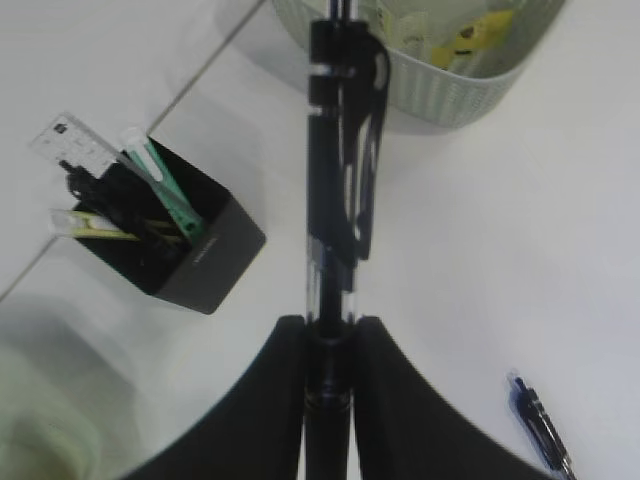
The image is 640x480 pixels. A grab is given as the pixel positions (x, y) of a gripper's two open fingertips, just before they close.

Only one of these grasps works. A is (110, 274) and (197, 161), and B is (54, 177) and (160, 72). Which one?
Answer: A

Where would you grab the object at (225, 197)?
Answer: [[100, 270], [190, 154]]

